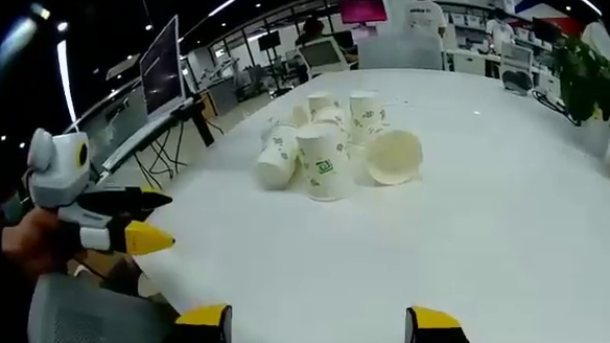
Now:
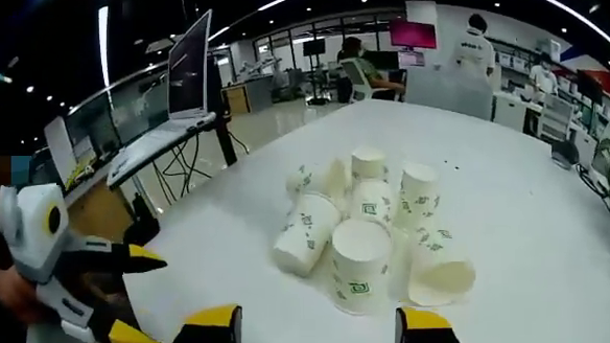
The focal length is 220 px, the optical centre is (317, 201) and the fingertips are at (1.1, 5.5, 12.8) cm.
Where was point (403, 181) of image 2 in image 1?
[351, 105]
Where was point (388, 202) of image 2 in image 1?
[340, 119]
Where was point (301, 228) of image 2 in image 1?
[274, 146]
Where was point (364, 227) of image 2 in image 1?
[318, 124]
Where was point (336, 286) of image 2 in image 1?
[309, 175]
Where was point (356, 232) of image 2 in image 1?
[314, 128]
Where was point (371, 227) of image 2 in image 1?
[326, 125]
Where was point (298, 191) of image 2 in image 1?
[270, 132]
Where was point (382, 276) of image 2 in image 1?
[341, 154]
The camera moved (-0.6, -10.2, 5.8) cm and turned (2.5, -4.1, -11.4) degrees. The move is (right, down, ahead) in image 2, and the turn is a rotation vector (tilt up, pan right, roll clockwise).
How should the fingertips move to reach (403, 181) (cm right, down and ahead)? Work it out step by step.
Match in image 1: (351, 105)
Lens distortion: too large to triangulate
Estimated depth ≈ 27.4 cm
Right of the camera ≈ 11.5 cm
Down from the camera ≈ -2.7 cm
From the fingertips = (right, down, depth) − fingertips = (11.5, -2.7, 27.4) − (1.1, 5.5, 12.8) = (10.4, -8.2, 14.6) cm
Would the fingertips close on that exact spot? no
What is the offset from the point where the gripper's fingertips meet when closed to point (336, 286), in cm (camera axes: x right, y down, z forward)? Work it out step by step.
Match in image 1: (309, 175)
Lens distortion: small
Corrected for the turn = (309, 175) rotated by (-2.5, 4.1, 11.4) degrees = (329, 185)
Disparity in y = 185 − 286 = -101 px
Pixels from centre = 185 − 201 = -16 px
Depth = (focal length × move down − pixels from centre × move ahead) / disparity = (220 × (-10.2) − (-16) × 5.8) / (-101) = (-2244 − (-92.8)) / (-101) = -2151.2 / (-101) = 21.3 cm
Right of the camera ≈ 2.0 cm
Down from the camera ≈ 8.6 cm
From the fingertips = (right, down, depth) − fingertips = (2.0, 8.6, 21.3) − (1.1, 5.5, 12.8) = (0.9, 3.1, 8.5) cm
Would the fingertips close on that exact spot? no
